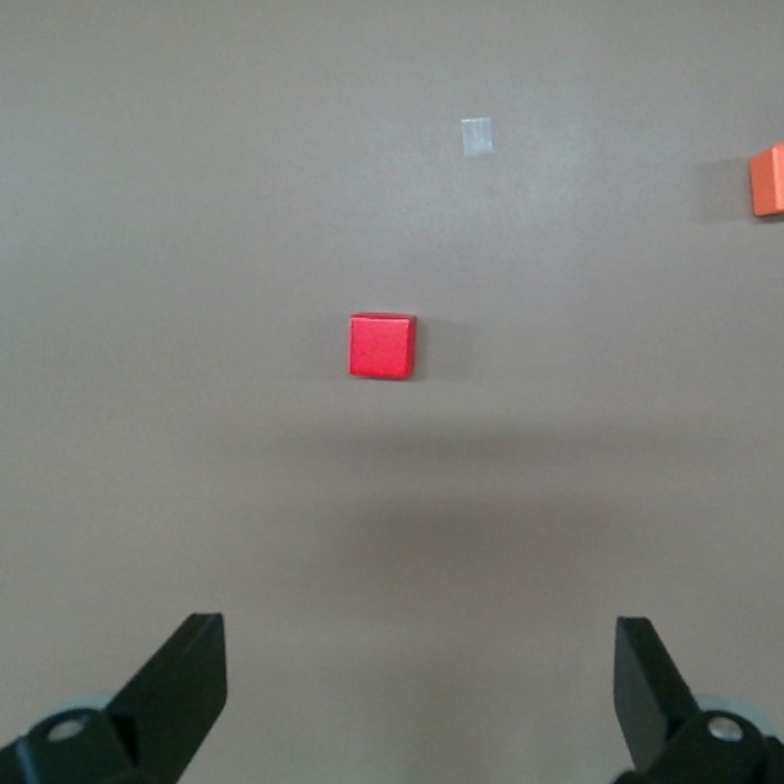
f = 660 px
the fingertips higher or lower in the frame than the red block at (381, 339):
Lower
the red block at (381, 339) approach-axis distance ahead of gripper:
15 in
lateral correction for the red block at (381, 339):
Left
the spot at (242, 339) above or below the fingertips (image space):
Above
